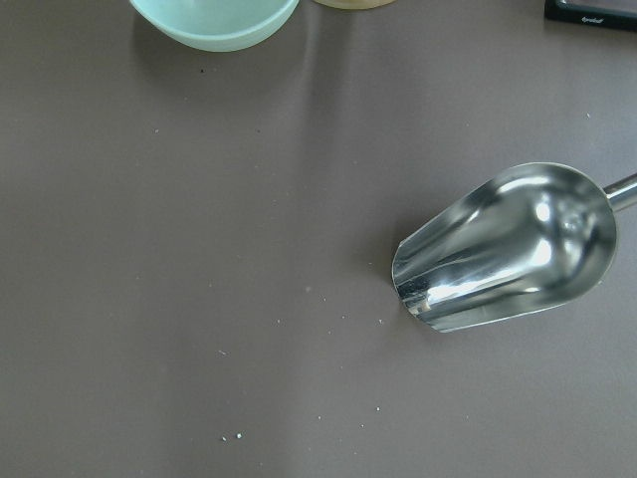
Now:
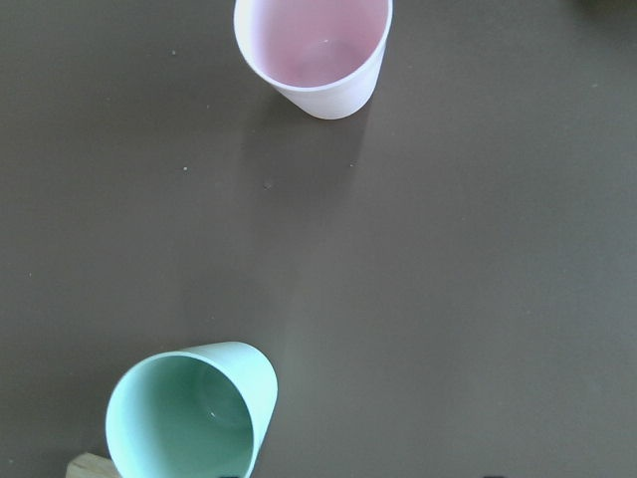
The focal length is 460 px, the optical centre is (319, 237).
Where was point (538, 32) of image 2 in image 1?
[114, 91]
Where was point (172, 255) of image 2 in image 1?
out of view
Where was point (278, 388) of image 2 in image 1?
out of view
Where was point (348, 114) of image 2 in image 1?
out of view
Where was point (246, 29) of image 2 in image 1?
out of view
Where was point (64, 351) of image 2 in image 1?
out of view
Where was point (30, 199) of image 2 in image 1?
out of view
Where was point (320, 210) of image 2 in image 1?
out of view
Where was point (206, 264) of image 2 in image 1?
out of view
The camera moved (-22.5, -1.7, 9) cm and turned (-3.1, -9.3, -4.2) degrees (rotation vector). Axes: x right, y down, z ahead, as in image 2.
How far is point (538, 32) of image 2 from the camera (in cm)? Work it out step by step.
In image 1: (114, 91)
Lens distortion: small
Without the rotation = (114, 91) rotated by (3.1, 9.3, 4.2) degrees = (207, 60)
Parallax in x = 207 - 538 = -331 px
Pixels from centre = 207 - 319 = -112 px
Depth = (focal length · move right - pixels from centre · move ahead) / parallax = (460 · (-22.5) - (-112) · 9) / (-331) = (-10350 - (-1008)) / (-331) = -9342 / (-331) = 28.2 cm
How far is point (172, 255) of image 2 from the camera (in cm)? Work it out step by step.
In image 1: out of view, so can't triangulate
Depth ≈ 31.1 cm
